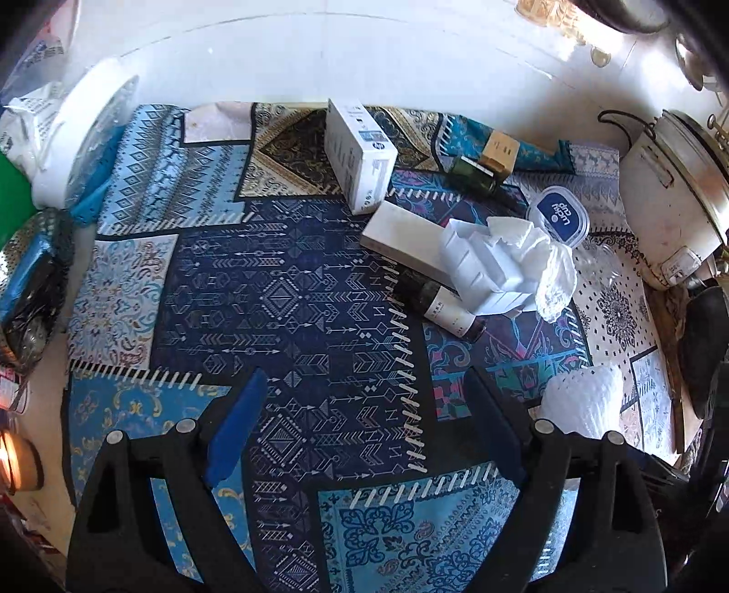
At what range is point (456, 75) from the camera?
25.7cm

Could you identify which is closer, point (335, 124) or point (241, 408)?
point (241, 408)

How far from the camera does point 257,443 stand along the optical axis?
0.517 feet

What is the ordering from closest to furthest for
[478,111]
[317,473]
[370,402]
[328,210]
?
[317,473], [370,402], [328,210], [478,111]

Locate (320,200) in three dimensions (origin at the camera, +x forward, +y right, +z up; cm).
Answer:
(26.2, -4.4, 9.2)

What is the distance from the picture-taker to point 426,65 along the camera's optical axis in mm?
248

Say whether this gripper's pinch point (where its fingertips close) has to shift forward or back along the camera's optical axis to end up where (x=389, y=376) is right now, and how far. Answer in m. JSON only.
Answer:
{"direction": "forward", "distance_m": 0.063}

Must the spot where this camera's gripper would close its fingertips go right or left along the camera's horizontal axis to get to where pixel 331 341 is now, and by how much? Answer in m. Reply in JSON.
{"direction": "left", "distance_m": 0.024}

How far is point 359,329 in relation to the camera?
0.21 meters

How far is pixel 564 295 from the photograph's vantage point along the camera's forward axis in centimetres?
18.9

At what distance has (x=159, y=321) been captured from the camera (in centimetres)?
18.2

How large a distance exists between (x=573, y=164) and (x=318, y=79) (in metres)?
0.36

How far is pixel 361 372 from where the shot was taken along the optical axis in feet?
0.63

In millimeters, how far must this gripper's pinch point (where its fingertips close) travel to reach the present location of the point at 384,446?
79

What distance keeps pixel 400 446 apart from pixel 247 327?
0.455 ft

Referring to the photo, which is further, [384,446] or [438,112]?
[438,112]

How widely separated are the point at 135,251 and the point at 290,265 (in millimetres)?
168

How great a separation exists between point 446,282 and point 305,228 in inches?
5.20

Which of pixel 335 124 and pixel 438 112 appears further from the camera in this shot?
pixel 438 112

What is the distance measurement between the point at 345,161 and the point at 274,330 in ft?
0.53

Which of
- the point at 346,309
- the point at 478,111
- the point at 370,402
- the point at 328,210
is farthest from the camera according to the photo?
the point at 478,111

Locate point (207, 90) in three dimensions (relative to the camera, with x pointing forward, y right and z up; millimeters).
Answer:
(235, -194, 251)

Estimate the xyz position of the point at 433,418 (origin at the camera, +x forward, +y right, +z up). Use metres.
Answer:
(0.182, 0.049, -0.089)

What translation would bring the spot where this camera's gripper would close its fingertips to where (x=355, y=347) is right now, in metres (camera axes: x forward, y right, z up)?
(0.069, -0.007, -0.004)

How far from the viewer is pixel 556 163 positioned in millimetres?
309

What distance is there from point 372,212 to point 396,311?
10.4cm

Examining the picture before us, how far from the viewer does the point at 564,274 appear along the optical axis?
189 mm
